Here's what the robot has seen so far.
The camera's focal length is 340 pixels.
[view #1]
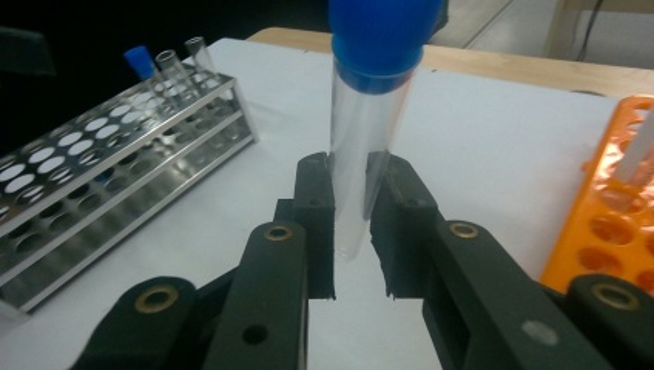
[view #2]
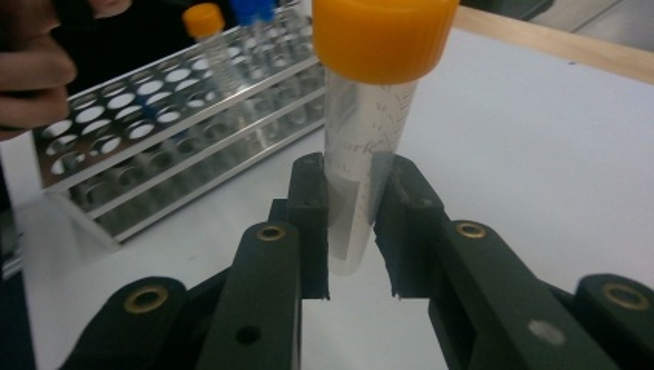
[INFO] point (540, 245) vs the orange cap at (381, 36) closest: orange cap at (381, 36)
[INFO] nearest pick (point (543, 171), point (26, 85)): point (26, 85)
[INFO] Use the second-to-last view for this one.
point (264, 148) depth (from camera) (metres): 0.343
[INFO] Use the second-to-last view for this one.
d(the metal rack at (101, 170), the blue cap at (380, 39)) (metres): 0.266
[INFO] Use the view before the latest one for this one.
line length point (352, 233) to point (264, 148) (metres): 0.260
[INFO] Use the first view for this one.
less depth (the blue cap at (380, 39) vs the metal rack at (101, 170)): blue cap
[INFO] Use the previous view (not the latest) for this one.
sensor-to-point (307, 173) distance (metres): 0.093
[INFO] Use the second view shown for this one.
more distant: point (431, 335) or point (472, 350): point (431, 335)
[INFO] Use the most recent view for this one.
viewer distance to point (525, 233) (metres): 0.217
